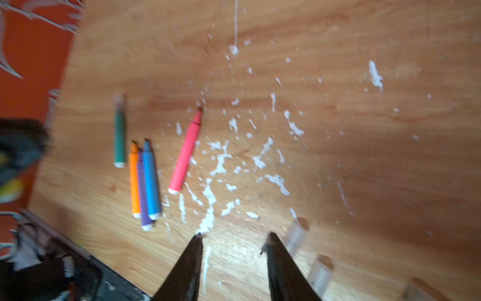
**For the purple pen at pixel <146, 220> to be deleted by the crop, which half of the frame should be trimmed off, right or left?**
left

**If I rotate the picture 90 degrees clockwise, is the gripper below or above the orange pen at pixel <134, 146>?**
below

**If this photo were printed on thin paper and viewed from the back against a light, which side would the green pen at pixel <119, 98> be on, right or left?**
right

